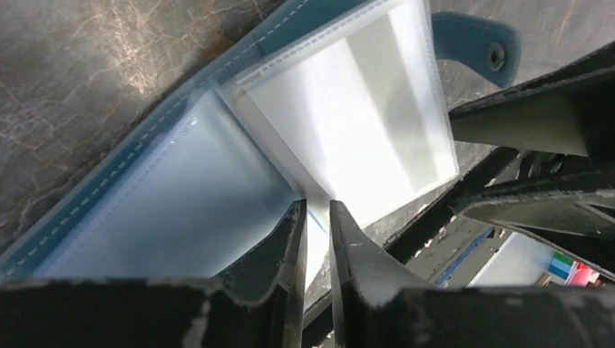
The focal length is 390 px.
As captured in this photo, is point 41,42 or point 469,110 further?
point 469,110

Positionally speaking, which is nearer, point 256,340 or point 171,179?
point 256,340

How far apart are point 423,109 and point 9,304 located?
11.7cm

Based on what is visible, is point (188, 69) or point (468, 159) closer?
point (188, 69)

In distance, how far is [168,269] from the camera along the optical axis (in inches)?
4.79

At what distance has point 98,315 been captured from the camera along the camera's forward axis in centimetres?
3.3

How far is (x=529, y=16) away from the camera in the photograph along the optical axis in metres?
0.242

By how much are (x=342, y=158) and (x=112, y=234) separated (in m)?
0.071

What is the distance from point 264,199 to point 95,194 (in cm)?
5.1

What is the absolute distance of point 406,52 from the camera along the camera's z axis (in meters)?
0.110

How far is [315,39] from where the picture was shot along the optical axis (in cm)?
10.0

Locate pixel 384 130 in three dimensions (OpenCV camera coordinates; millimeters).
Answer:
(25, -14, 129)

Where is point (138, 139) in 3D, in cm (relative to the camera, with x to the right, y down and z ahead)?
(-4.5, -0.9, 10.5)

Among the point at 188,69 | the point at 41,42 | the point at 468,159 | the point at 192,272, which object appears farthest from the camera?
the point at 468,159

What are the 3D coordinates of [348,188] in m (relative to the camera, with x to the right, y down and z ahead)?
(0.015, 0.005, 0.143)

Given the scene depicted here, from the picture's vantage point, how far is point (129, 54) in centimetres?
9.6

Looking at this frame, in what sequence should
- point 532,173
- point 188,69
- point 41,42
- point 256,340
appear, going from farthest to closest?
point 532,173 > point 188,69 > point 41,42 > point 256,340

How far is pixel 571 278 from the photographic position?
0.745 m

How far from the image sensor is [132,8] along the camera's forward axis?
9.2 centimetres

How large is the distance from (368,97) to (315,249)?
74mm

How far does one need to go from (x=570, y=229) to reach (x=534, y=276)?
1.923ft

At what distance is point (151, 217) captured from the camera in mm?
111

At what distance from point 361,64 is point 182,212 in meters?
0.067
